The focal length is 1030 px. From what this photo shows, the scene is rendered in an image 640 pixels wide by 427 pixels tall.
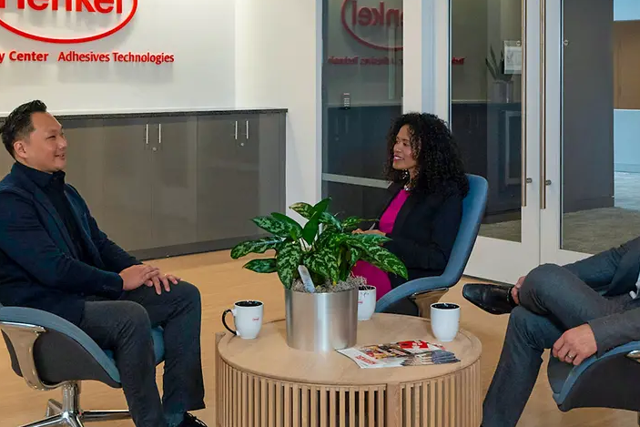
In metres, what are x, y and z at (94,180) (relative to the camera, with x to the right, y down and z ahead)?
(-1.71, -0.25, 7.89)

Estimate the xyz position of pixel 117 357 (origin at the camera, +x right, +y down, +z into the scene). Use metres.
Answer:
(-0.74, 0.53, 3.84)

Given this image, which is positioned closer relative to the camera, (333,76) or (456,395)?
(456,395)

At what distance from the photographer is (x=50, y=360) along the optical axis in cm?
380

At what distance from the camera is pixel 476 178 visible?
4.99 m

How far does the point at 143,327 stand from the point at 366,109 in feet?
15.4

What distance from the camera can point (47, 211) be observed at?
13.3ft

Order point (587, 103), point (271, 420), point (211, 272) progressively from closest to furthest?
point (271, 420), point (587, 103), point (211, 272)

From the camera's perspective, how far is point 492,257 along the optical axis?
7266mm

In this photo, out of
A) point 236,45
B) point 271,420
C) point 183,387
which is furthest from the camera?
point 236,45

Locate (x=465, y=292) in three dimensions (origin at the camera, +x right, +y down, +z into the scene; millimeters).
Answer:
(636, 346, 4493)

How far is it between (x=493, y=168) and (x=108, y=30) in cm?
349

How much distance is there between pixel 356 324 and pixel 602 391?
883 millimetres

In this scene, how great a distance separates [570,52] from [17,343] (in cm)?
420

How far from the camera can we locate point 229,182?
870 cm

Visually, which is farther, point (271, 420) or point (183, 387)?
point (183, 387)

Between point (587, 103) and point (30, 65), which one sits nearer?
point (587, 103)

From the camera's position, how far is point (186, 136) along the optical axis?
27.6 feet

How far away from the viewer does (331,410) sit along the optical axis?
3278mm

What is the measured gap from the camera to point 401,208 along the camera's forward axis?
500 centimetres

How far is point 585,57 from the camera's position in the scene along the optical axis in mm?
6557

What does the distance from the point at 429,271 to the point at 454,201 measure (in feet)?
1.18

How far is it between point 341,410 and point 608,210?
12.4 ft
